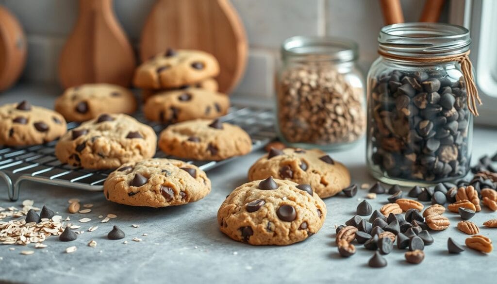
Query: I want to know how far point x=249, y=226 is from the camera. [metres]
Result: 0.667 metres
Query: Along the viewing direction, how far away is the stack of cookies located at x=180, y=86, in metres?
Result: 0.925 metres
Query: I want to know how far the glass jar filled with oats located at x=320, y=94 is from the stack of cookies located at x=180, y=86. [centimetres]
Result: 16.0 centimetres
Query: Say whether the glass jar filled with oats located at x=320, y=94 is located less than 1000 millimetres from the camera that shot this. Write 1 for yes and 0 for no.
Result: 1
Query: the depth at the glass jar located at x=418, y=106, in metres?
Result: 0.734 metres
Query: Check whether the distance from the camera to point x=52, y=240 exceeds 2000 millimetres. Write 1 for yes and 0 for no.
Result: 0
